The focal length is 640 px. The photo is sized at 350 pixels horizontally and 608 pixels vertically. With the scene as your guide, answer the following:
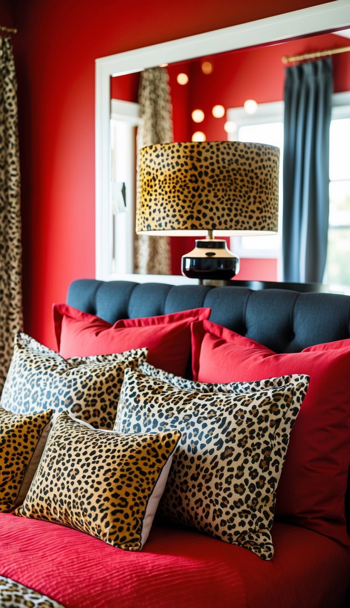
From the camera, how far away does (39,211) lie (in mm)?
3646

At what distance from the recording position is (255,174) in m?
2.12

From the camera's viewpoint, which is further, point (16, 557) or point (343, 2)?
point (343, 2)

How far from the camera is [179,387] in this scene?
1.73 meters

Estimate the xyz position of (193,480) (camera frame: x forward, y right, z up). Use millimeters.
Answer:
(1488, 43, -410)

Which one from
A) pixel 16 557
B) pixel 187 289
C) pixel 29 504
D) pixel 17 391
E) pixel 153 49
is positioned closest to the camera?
pixel 16 557

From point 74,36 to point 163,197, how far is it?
64.2 inches

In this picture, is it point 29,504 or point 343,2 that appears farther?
point 343,2

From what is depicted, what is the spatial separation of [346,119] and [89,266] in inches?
62.7

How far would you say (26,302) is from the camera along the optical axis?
3793 millimetres

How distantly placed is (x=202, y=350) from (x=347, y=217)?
2.51 feet

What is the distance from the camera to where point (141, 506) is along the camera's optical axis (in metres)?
1.42

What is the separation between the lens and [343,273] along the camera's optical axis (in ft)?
7.43

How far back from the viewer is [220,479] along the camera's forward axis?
146 centimetres

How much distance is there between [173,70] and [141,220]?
936 millimetres

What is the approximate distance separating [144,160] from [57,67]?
152 cm

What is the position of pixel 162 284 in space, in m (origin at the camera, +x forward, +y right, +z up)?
(2.40, -0.05, 0.07)

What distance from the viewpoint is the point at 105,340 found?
2.13 meters

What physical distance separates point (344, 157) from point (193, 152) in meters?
0.56

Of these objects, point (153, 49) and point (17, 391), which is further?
point (153, 49)

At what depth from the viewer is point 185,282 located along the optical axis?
282 centimetres

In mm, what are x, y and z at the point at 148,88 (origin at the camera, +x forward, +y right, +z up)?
(2912, -119, 979)

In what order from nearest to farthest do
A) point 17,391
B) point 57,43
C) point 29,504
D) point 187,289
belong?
point 29,504, point 17,391, point 187,289, point 57,43
